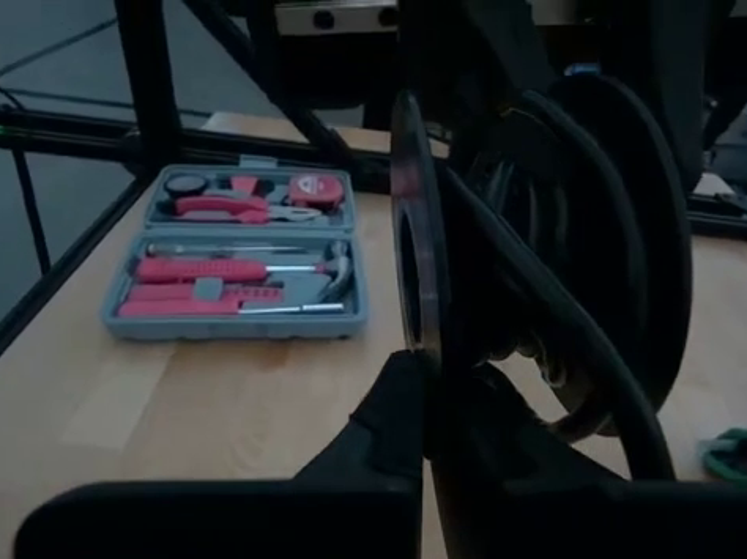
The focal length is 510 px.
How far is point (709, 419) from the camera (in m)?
0.390
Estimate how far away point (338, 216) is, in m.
0.530
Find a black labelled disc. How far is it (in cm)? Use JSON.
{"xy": [599, 101], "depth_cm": 10.7}
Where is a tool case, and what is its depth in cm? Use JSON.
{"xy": [241, 266], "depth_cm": 44.4}
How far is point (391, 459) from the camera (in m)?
0.062
